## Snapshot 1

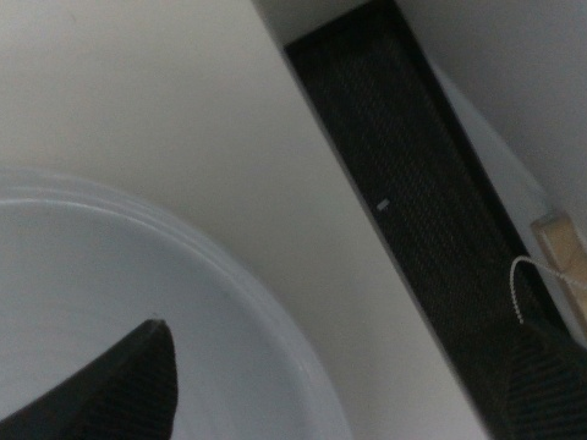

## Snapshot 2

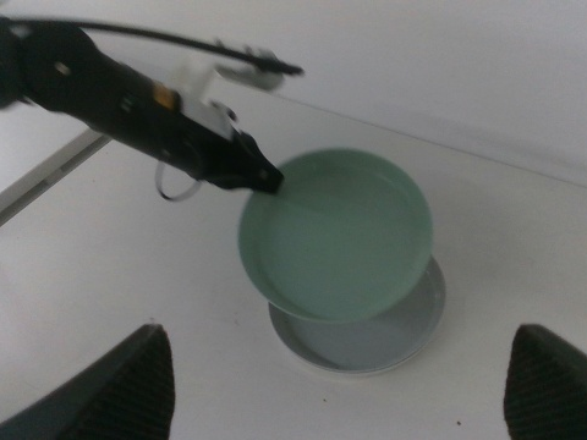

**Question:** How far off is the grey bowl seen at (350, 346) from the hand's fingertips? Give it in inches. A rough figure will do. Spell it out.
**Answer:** seventeen inches

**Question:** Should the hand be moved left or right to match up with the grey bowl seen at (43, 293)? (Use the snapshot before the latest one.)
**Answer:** left

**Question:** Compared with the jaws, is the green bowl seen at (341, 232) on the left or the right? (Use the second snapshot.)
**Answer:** right

